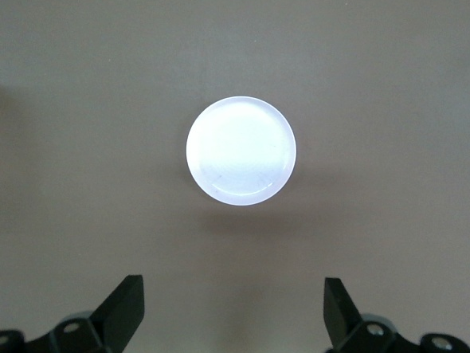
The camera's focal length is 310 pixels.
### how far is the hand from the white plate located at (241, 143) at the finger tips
roughly 38.6 cm

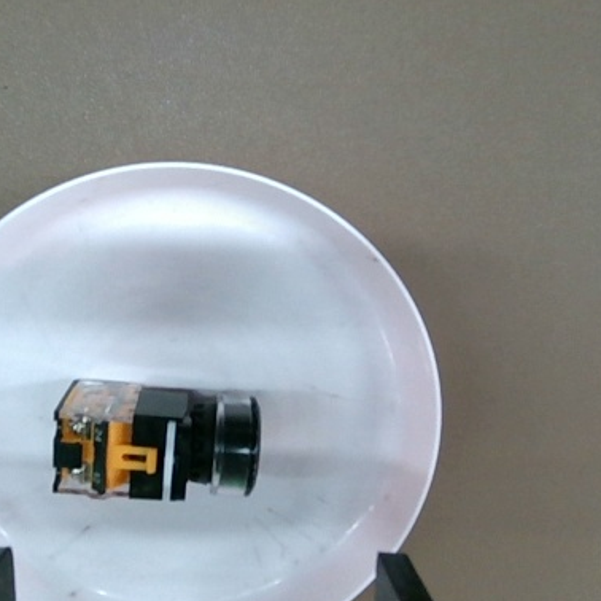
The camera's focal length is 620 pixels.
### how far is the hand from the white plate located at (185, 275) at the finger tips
roughly 9.8 cm

